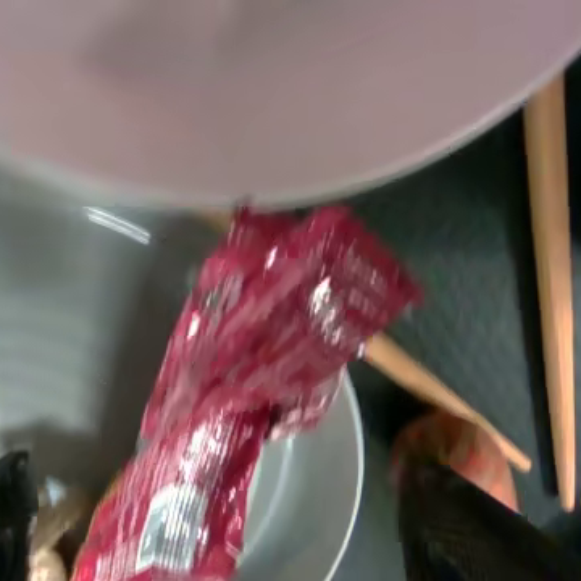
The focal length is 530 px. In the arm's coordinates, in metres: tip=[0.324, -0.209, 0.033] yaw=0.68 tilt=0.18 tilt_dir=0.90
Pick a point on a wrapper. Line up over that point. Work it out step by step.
Wrapper: at (259, 388)
Spot straight below the gripper: (214, 477)
Error right in the picture ≈ 0.007 m
Error up in the picture ≈ 0.020 m
Picture right, in the arm's axes = (cos(yaw), sin(yaw)) = (cos(0.68), sin(0.68)) = (0.778, 0.629)
Picture up, in the arm's axes = (-sin(yaw), cos(yaw)) = (-0.629, 0.778)
Move = error right × picture right + error up × picture up = 0.007 × (0.778, 0.629) + 0.020 × (-0.629, 0.778) = (-0.007, 0.020) m
New position = tip + move = (0.324, -0.209) + (-0.007, 0.020) = (0.317, -0.189) m
Distance to move = √((-0.007)² + 0.020²) = 0.021 m
Lined up before moving (within 0.02 m)? 0.021 ≥ 0.02, so no
